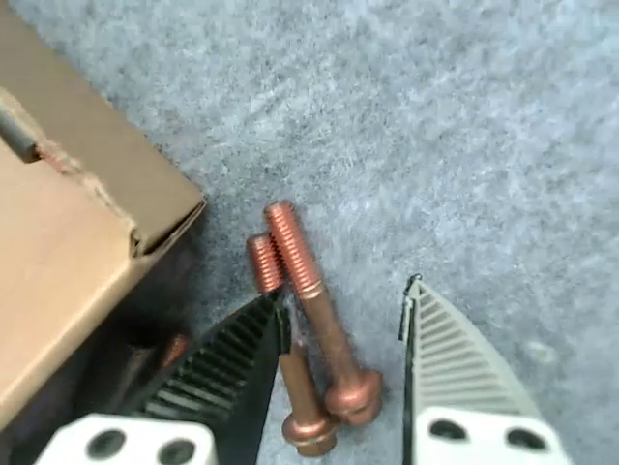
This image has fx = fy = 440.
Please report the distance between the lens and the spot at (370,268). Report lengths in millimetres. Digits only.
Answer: 139
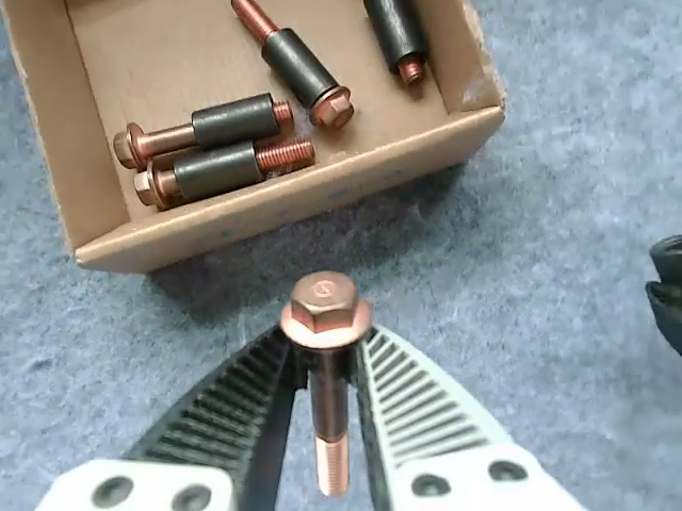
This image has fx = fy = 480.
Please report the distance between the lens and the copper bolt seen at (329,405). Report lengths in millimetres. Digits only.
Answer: 129
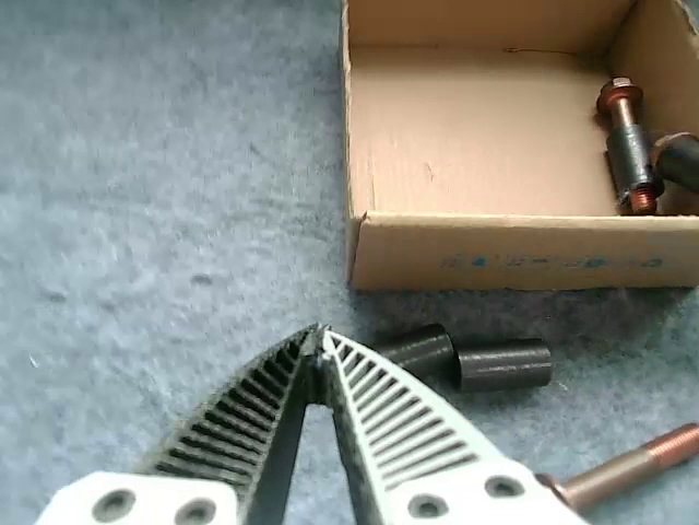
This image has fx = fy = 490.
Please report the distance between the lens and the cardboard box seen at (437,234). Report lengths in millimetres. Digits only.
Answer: 159
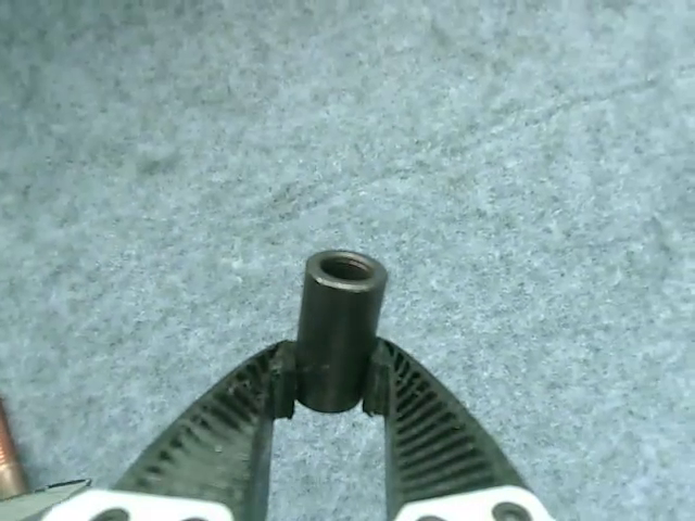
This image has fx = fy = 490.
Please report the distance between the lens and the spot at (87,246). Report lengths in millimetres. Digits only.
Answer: 189
